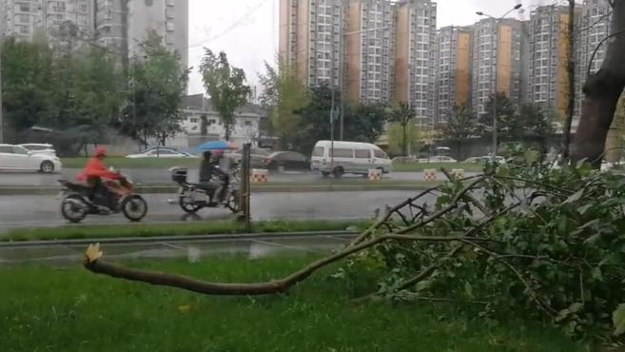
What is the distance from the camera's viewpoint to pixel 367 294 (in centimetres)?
711

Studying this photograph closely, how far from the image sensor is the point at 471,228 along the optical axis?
6.63 m

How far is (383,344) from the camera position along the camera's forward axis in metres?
5.27

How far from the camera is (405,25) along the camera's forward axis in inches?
958

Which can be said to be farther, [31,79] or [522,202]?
[31,79]

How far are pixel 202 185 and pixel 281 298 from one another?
11.0 meters

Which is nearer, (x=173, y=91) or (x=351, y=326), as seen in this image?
(x=351, y=326)

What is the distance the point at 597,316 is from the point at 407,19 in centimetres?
1915

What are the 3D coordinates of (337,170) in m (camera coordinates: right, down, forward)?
(0.76, -0.16, 23.20)

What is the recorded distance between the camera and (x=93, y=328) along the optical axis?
18.4 ft

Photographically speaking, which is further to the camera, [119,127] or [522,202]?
[119,127]

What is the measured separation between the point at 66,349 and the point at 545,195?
418cm

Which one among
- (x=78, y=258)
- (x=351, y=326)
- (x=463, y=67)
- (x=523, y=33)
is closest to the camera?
(x=351, y=326)

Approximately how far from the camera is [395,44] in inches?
944

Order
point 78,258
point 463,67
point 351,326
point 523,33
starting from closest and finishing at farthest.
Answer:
point 351,326, point 78,258, point 523,33, point 463,67

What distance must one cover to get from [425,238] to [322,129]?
54.7 feet

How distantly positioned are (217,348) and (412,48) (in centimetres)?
1983

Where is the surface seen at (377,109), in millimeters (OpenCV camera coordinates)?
(2052, -2098, 24094)

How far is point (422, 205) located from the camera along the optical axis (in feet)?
27.0

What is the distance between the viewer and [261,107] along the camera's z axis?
22.1 meters

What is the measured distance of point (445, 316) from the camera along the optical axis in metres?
6.25

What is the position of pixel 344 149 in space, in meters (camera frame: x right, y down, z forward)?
(0.98, -0.80, 23.12)

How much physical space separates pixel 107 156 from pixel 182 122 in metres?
3.43
